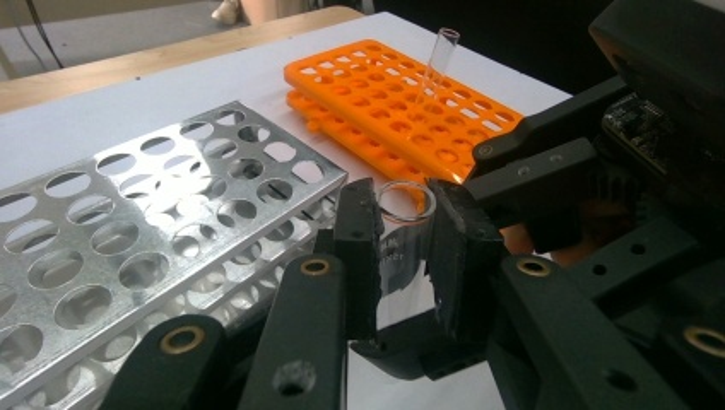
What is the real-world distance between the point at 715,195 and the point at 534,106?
0.39 meters

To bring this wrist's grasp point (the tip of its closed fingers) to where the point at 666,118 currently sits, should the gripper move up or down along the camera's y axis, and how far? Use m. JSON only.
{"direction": "up", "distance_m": 0.026}

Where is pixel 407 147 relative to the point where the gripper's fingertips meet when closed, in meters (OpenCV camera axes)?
(0.024, -0.044, 0.164)

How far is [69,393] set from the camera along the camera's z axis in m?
0.14

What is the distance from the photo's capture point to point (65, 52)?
165.0cm

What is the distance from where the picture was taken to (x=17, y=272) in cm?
14.5

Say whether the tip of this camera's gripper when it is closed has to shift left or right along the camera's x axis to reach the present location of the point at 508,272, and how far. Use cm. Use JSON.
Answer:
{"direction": "right", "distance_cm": 1.8}

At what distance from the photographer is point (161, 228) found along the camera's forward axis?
0.551ft

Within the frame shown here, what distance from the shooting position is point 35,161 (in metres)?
0.29

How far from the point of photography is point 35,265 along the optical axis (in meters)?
0.15

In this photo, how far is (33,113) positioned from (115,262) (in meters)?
0.28

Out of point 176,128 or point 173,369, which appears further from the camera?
point 176,128

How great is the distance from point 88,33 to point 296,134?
6.829 ft

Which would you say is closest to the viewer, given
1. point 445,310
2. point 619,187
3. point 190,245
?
point 445,310

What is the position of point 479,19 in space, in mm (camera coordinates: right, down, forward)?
(349, -554, 1101)

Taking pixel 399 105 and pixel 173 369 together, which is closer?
pixel 173 369

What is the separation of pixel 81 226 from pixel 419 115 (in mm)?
240

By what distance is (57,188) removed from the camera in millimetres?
179

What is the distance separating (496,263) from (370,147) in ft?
0.81

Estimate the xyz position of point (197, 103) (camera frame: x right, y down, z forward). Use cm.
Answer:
(-16.3, -10.1, 36.5)

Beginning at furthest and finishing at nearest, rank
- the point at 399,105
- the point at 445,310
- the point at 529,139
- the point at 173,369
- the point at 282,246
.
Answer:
the point at 399,105
the point at 282,246
the point at 529,139
the point at 445,310
the point at 173,369

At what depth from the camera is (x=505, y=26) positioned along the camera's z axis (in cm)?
104.6

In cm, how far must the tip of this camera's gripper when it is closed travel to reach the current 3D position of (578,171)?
5.9

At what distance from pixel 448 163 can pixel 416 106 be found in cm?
7.2

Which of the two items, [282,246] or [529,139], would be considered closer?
[529,139]

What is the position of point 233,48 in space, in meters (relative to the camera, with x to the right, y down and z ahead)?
(-0.173, -0.210, 0.496)

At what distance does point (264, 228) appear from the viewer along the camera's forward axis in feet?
0.58
